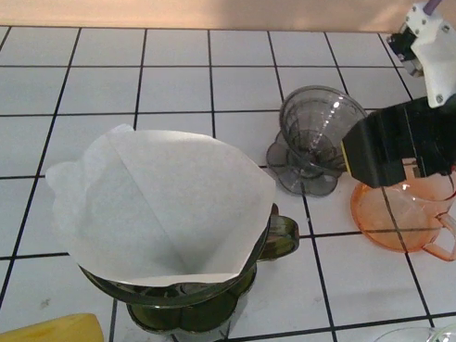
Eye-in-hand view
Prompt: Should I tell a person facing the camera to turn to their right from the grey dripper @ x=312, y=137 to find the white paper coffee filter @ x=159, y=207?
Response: yes

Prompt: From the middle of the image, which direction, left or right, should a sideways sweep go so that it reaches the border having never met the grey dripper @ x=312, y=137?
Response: left

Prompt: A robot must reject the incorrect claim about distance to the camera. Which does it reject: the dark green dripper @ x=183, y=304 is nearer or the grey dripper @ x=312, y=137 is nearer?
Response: the grey dripper is nearer

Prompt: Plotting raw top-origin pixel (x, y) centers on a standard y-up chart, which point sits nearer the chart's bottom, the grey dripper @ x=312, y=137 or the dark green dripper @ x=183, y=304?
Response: the grey dripper

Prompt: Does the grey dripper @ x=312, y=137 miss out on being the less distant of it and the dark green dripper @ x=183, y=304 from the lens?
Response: yes

